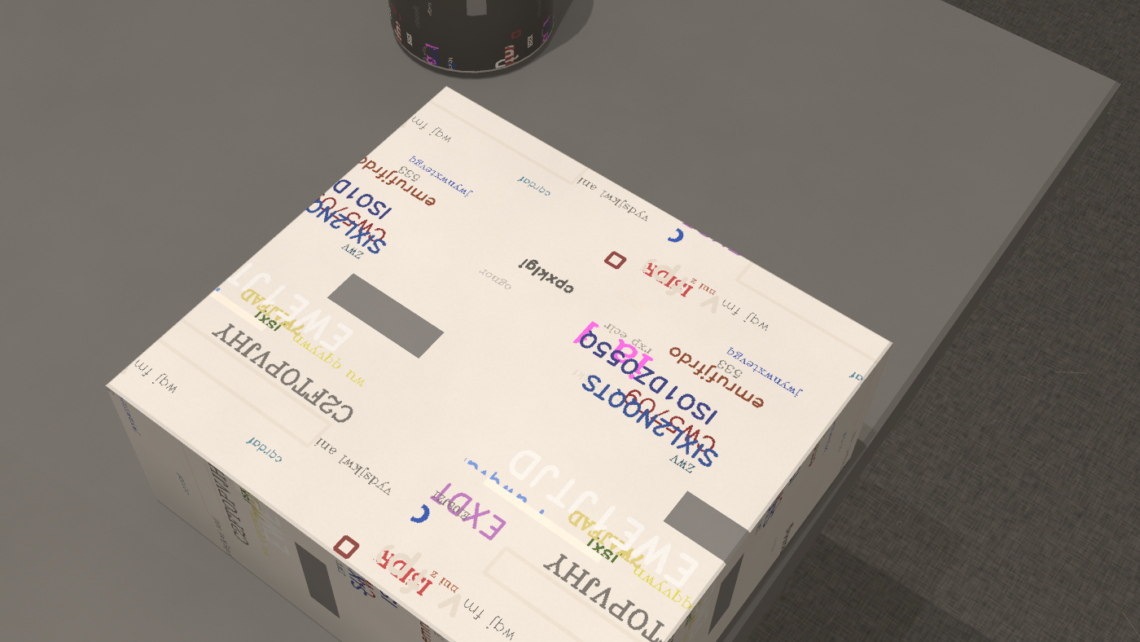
Quick check: how far is the spot at pixel 350,521 from the box at 499,402, in millimeters? Just the number.
52
Quick check: how far is the spot at pixel 390,353 from the spot at pixel 1088,449, in millimeters? Just the number.
1125
Quick check: how far is the spot at pixel 1049,213 from the spot at pixel 936,435, in millimeters? Just the number.
329
Quick check: how far is the spot at pixel 216,214 from the spot at pixel 283,592, in millimeters? Just the number.
155
quick check: the spot at pixel 1088,449 or the box at 499,402 closer to cam?
box at 499,402
